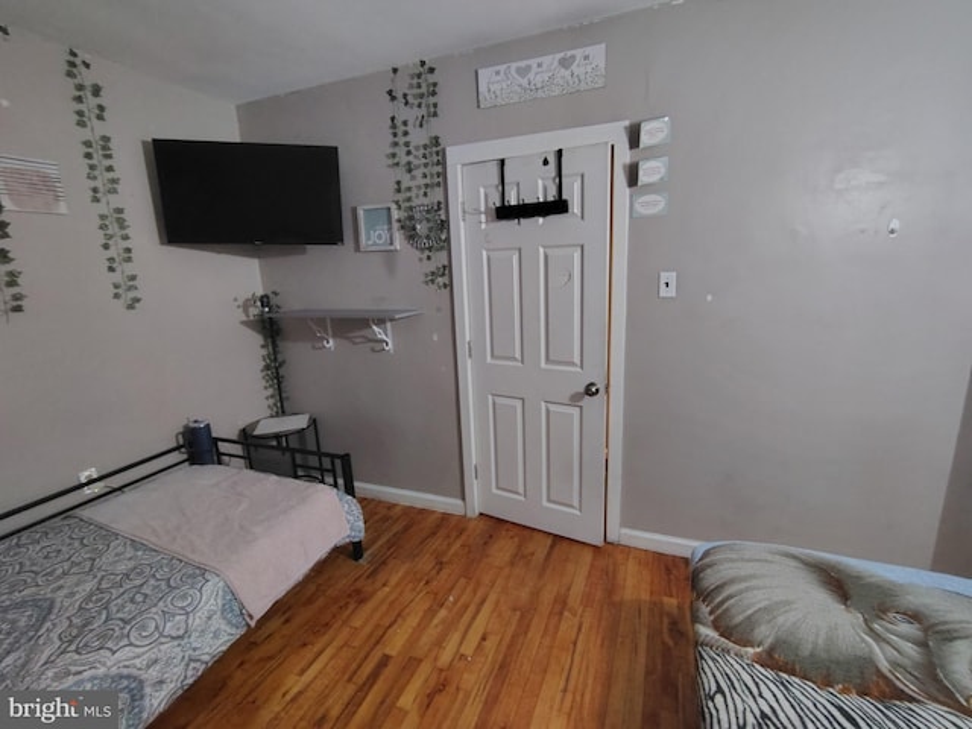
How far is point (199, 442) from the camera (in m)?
2.504
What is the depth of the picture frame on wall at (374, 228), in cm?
249.8
